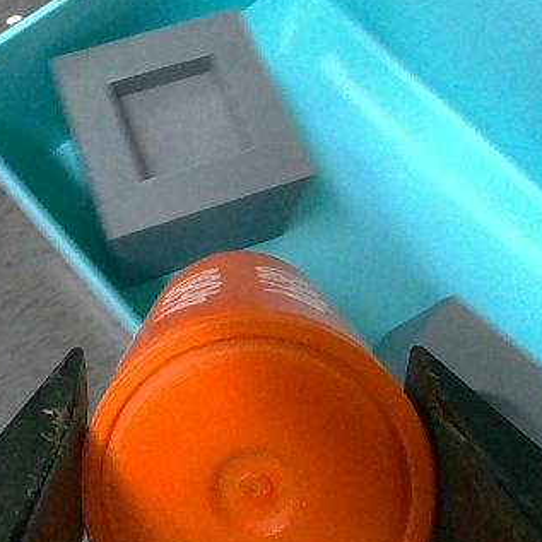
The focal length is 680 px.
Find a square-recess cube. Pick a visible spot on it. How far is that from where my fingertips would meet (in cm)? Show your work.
Where the fingertips would meet: pixel (227, 371), depth ≈ 10.0 cm
Square-recess cube: pixel (190, 149), depth ≈ 30.0 cm
Forward = object depth - fingertip depth = 30.0 - 10.0 = 20.0 cm
Right of the fingertips ≈ -0.1 cm
Down from the fingertips ≈ -5.3 cm
Distance = √(forward² + right² + down²) = √(20.0² + (-0.1)² + (-5.3)²) = 20.7 cm
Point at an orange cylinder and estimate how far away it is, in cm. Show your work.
Pixel: (259, 471)
Edges: (88, 435), (424, 435)
Span in the image = 424 - 88 = 336 px
Physical span ≈ 4.1 cm
Depth = focal length · physical span / span in the image = 680 · 4.1 / 336 = 8.3 cm
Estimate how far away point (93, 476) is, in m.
0.09
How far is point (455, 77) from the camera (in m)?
0.37
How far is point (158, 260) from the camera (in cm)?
31.8
